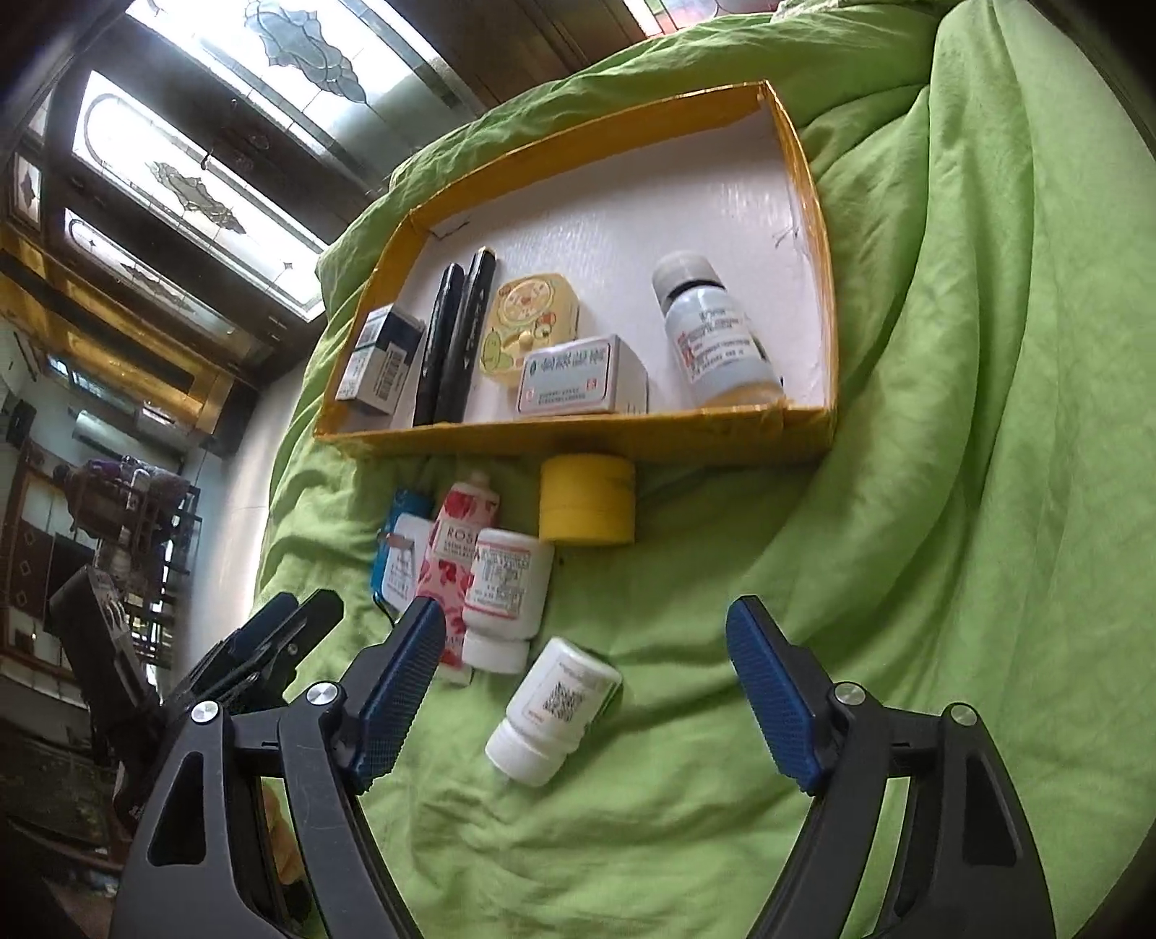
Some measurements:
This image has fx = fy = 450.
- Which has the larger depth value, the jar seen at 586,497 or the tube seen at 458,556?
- The tube
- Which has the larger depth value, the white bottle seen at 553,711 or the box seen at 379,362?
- The box
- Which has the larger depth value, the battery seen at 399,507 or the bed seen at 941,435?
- The battery
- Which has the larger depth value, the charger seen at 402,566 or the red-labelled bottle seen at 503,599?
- The charger
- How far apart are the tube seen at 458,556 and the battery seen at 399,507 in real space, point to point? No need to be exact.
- 7 cm
